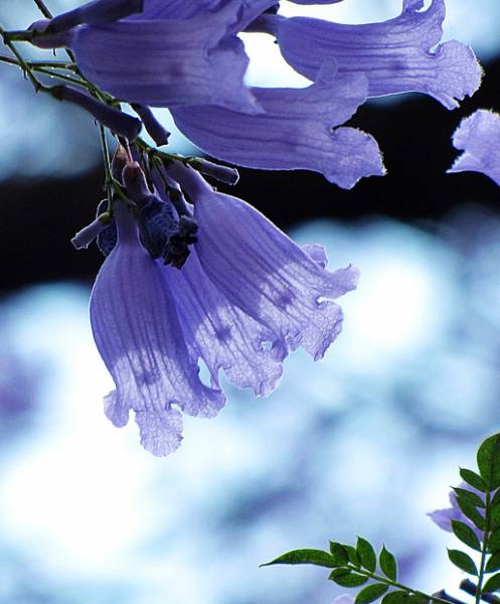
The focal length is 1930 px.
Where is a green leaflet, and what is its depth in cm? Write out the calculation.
Location: (305, 558)
Edge pixels: (261, 565), (333, 559)
Size in pixels = √((333 - 261)² + (565 - 559)²) = 72 px
True size ≈ 1.3 cm
Distance from the camera = focal length · true size / size in pixels = 1930 · 1.3 / 72 = 34.8 cm
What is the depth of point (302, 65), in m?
0.36
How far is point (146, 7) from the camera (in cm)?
32.8
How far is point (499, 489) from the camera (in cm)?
34.5
